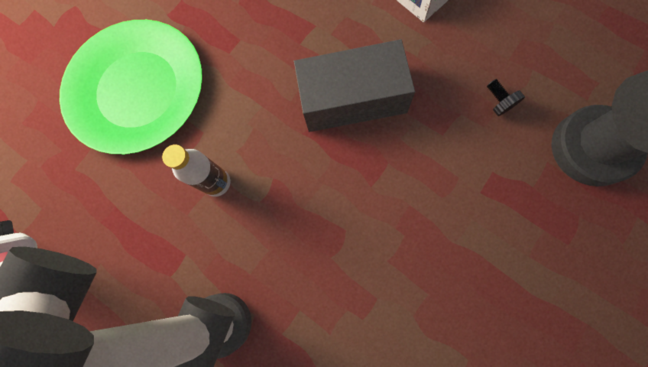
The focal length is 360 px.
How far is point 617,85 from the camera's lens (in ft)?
1.990

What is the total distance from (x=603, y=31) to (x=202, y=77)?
711 millimetres

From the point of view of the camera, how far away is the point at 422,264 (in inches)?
22.24

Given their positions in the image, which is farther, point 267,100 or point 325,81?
point 267,100

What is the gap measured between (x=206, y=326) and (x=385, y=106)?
0.405 m

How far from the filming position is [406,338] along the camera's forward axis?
54.3cm

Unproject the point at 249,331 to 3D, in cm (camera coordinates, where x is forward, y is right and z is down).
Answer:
(55.3, -11.3, 22.5)

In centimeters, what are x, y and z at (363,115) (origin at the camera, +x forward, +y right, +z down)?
(59.5, 6.4, -11.2)

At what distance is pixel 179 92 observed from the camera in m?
0.653

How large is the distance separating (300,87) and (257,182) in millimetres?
173

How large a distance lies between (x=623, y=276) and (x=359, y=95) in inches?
18.79

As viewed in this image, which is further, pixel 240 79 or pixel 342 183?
pixel 240 79

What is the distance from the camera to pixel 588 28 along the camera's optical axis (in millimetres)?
632

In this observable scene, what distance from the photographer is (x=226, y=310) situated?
48.7 cm

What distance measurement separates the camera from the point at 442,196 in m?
0.586

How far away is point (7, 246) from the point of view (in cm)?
39.0

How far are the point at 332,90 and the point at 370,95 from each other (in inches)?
2.31

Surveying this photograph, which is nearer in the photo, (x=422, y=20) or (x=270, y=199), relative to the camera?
(x=270, y=199)

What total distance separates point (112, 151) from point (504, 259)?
0.663 m

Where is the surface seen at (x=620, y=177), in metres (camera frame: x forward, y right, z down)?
(0.539, 0.441, -0.010)

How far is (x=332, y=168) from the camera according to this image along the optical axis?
1.998 feet
